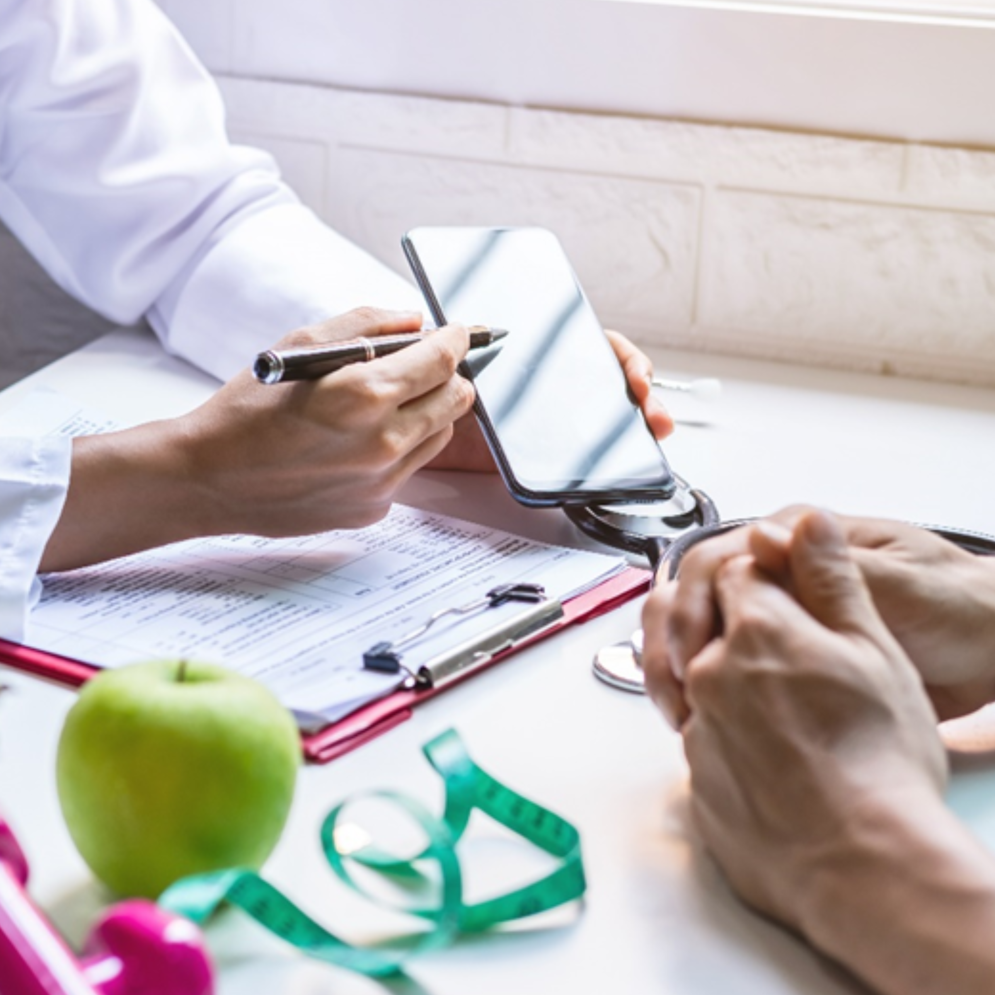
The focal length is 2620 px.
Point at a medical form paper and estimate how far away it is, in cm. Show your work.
Position in the image: (300, 600)
Edges: (26, 628), (624, 567)
Size in the image = √((624 − 26)² + (628 − 567)²) = 601 px
Physical size ≈ 22.8 cm
Depth = focal length × physical size ÷ size in the image = 2620 × 22.8 ÷ 601 = 99.4 cm
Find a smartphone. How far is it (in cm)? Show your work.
Position in the image: (538, 366)
Edges: (456, 228), (620, 500)
Size in the image = √((620 − 456)² + (500 − 228)²) = 318 px
Physical size ≈ 13.5 cm
Depth = focal length × physical size ÷ size in the image = 2620 × 13.5 ÷ 318 = 111.2 cm
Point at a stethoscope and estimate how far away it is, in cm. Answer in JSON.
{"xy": [689, 530], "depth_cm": 101.1}
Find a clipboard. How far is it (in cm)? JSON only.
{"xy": [376, 707], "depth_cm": 90.5}
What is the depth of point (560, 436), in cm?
108.9
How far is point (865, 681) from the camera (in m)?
0.80
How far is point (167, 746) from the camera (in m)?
0.78
